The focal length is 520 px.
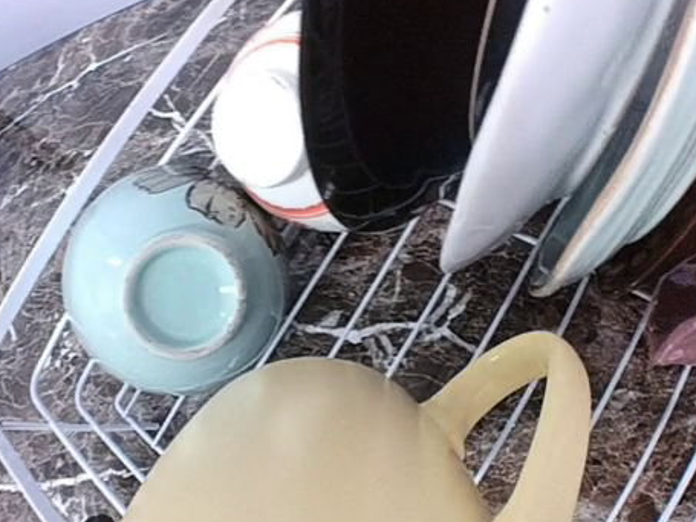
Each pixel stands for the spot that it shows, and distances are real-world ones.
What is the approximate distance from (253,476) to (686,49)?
107mm

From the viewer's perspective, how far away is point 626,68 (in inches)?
4.11

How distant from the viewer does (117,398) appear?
0.308 meters

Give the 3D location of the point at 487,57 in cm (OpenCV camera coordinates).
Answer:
(4.0, -5.8, 14.0)

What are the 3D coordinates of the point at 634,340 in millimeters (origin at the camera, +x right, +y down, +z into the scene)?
(137, 36, 224)

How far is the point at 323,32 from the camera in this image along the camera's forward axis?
0.114m

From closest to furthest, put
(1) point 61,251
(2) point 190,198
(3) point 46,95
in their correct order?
(2) point 190,198 < (1) point 61,251 < (3) point 46,95

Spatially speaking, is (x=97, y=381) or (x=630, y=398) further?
(x=97, y=381)

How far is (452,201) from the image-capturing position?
0.281 meters

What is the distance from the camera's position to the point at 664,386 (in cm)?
21.1

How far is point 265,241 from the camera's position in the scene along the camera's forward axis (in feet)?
0.787

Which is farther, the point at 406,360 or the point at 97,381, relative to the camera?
the point at 97,381

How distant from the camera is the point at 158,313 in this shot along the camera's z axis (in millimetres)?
203

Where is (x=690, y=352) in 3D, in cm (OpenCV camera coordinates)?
(10.1, 2.5, 13.0)

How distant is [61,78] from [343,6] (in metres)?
0.522

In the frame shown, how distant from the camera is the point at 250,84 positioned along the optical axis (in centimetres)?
20.6

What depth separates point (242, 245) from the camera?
222 millimetres

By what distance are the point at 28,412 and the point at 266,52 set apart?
316mm

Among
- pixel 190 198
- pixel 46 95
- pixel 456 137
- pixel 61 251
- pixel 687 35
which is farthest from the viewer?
pixel 46 95

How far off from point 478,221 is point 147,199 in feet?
0.489

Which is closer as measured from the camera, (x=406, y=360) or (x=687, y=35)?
(x=687, y=35)

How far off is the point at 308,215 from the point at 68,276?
0.119m

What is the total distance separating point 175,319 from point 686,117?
19.0 cm
